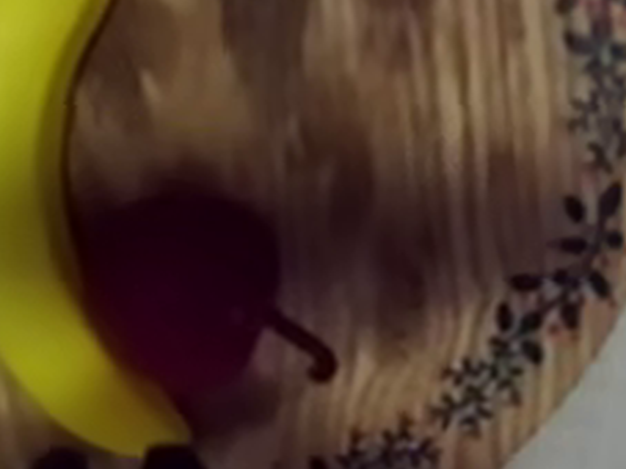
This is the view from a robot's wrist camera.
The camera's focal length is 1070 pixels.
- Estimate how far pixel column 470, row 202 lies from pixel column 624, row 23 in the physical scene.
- 6.5 centimeters
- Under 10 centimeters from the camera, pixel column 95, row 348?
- nope
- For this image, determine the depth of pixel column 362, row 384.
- 29.7 centimeters
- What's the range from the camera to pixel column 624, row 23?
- 27.4 centimeters
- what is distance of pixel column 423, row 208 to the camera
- 29.0 centimeters
